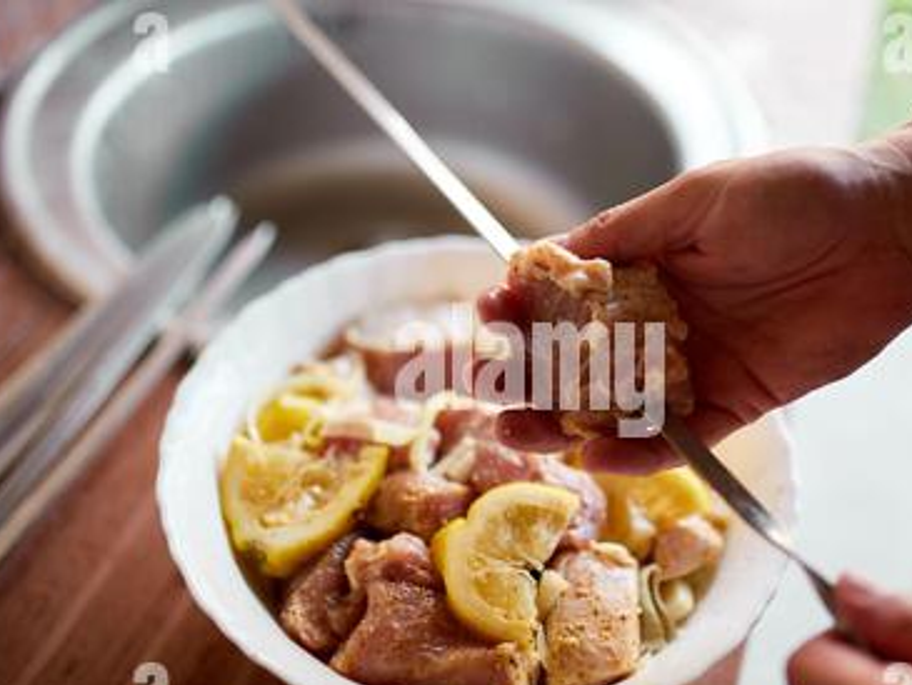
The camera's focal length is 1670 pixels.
sensor-to-piece of meat on skewer at [608, 306] distance (centimetres) = 58.5
point-to-point distance the piece of meat on skewer at [608, 306]–the raw chicken chunk at [433, 653] (centimetres) = 13.4
the piece of meat on skewer at [608, 306]_width (centimetres) = 5.3
